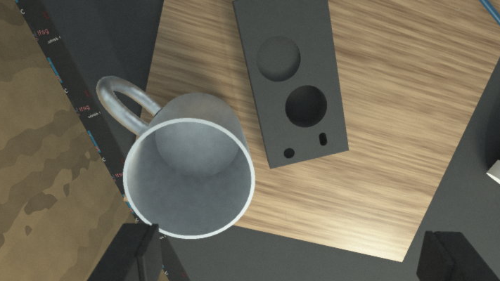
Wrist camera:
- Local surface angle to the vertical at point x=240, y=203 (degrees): 1 deg
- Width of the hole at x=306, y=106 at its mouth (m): 0.03 m
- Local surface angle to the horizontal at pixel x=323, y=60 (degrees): 0 deg
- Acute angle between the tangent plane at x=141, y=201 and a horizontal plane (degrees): 90 deg
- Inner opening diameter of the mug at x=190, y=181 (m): 0.08 m
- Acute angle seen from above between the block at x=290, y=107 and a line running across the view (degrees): 77 deg
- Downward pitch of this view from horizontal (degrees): 73 deg
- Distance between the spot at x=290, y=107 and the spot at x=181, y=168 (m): 0.11 m
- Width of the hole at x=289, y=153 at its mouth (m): 0.01 m
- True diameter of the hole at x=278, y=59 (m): 0.03 m
